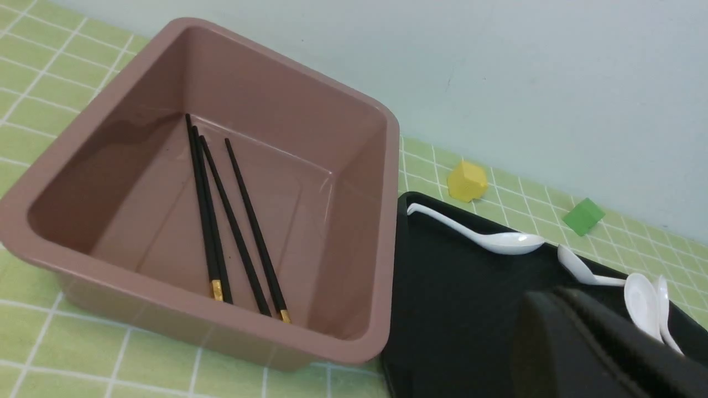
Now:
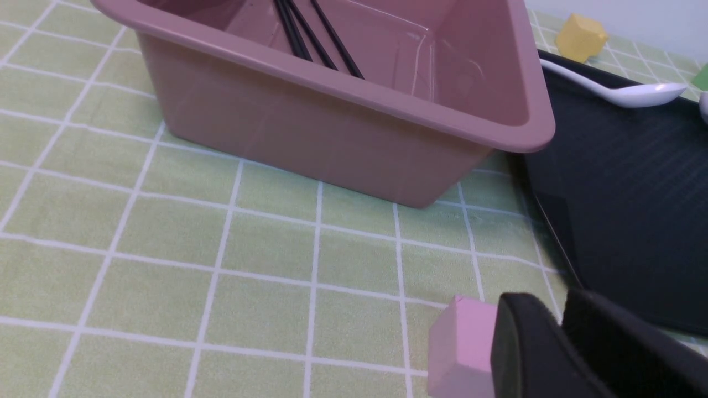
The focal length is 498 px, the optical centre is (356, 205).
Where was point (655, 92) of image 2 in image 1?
[519, 242]
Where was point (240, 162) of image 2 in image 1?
[128, 330]
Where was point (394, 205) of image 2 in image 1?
[264, 370]
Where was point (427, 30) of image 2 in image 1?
[330, 173]
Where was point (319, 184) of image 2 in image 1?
[199, 350]
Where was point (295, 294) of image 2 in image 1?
out of view
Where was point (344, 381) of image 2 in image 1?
out of view
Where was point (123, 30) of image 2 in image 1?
hidden
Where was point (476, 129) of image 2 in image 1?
[318, 348]
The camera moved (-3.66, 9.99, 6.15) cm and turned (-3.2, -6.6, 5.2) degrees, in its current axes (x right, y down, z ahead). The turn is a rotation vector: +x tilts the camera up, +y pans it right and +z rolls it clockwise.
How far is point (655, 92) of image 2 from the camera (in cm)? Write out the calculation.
Same point in image 1: (519, 242)
Lens distortion: small
With the camera's turn undone = (519, 242) rotated by (3.2, 6.6, -5.2) degrees = (586, 197)
Parallax in y = 197 − 92 = 105 px
Pixels from centre = 197 − 205 = -8 px
Depth = (focal length × move down − pixels from centre × move ahead) / parallax = (498 × 9.99 − (-8) × 6.15) / 105 = (4975.02 − (-49.2)) / 105 = 5024.22 / 105 = 47.8 cm
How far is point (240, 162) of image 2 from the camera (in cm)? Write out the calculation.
Same point in image 1: (128, 330)
Lens distortion: small
With the camera's turn undone = (128, 330) rotated by (3.2, 6.6, -5.2) degrees = (207, 313)
Parallax in y = 313 − 162 = 151 px
Pixels from centre = 313 − 205 = 108 px
Depth = (focal length × move down − pixels from centre × move ahead) / parallax = (498 × 9.99 − 108 × 6.15) / 151 = (4975.02 − 664.2) / 151 = 4310.82 / 151 = 28.5 cm
